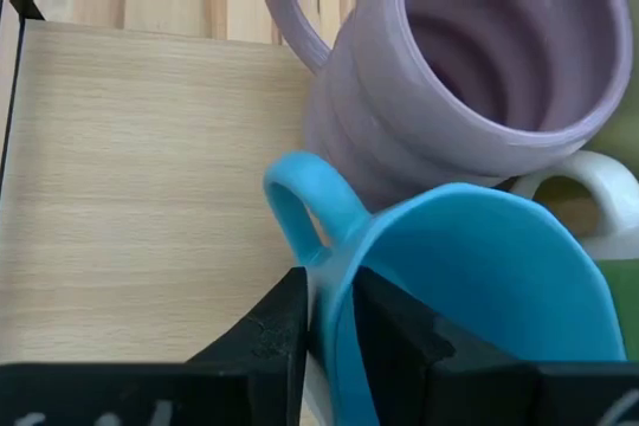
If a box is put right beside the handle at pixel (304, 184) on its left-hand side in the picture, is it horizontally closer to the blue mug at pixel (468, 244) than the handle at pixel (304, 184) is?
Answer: no
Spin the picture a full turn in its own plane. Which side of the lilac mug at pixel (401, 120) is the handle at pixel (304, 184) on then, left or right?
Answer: left
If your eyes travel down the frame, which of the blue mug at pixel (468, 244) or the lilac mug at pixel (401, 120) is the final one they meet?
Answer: the blue mug
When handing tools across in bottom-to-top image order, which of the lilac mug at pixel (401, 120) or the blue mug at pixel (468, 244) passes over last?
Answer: the lilac mug
